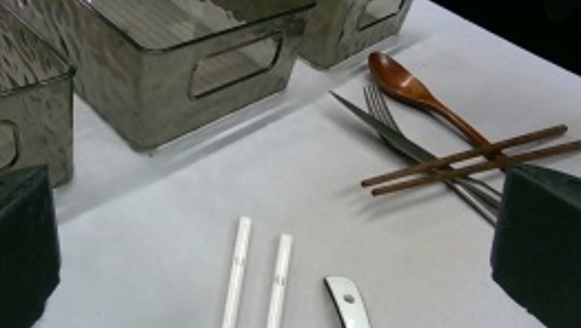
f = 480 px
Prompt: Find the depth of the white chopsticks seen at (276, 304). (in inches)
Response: It's 9.6 in away.

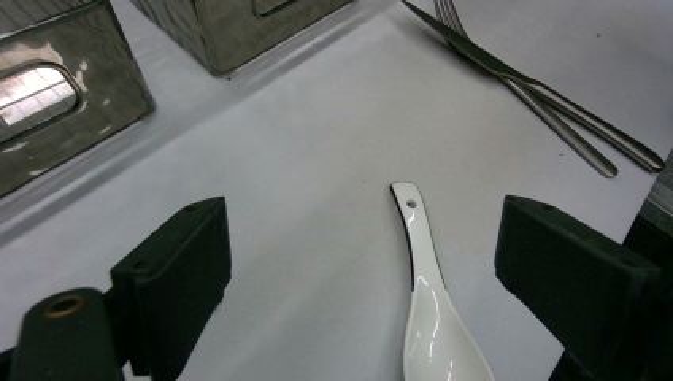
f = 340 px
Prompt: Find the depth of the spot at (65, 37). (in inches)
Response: It's 5.8 in away.

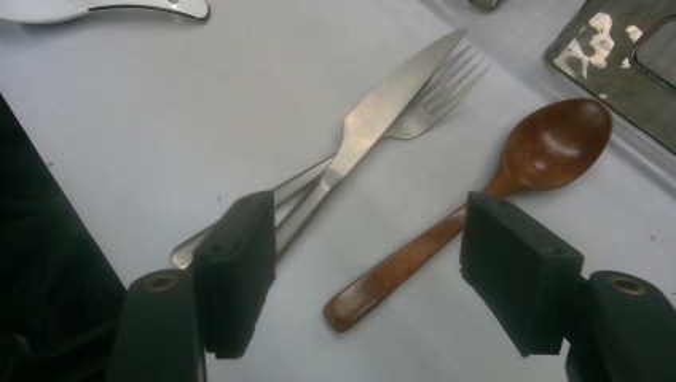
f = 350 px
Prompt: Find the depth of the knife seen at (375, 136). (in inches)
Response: It's 7.3 in away.

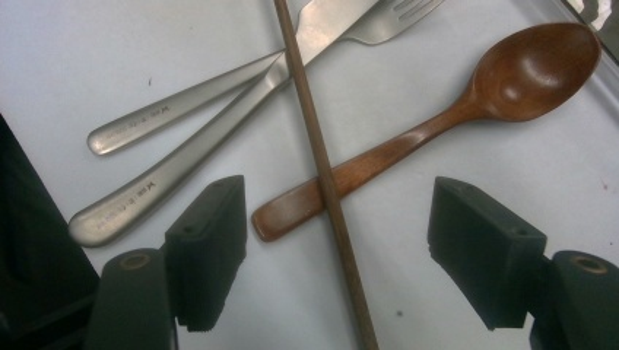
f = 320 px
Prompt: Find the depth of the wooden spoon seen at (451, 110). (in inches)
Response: It's 5.7 in away.

